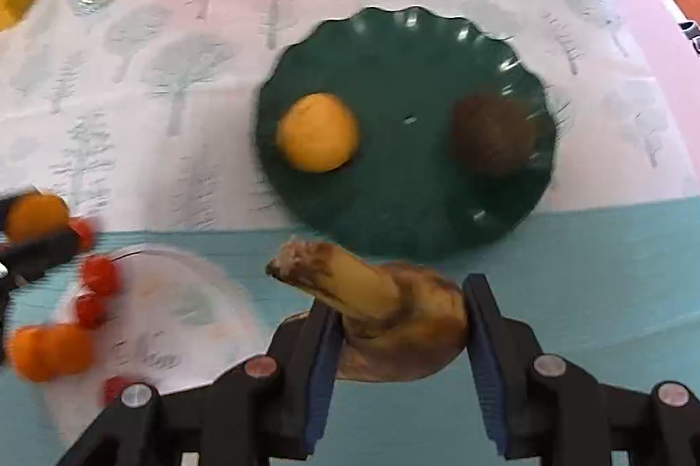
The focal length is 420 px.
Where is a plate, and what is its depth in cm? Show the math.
Location: (403, 200)
Opposite edges: (256, 117), (554, 147)
Apparent size = sqrt((554 - 256)^2 + (147 - 117)^2) = 300 px
True size ≈ 23.4 cm
Distance = focal length * true size / apparent size = 420 * 23.4 / 300 = 32.8 cm
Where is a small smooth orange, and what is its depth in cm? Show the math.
Location: (318, 129)
Opposite edges: (288, 162), (347, 107)
Apparent size = sqrt((347 - 288)^2 + (162 - 107)^2) = 81 px
True size ≈ 5.6 cm
Distance = focal length * true size / apparent size = 420 * 5.6 / 81 = 29.0 cm
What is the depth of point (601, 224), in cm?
31.7
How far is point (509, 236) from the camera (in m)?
0.307
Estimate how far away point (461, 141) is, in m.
0.296
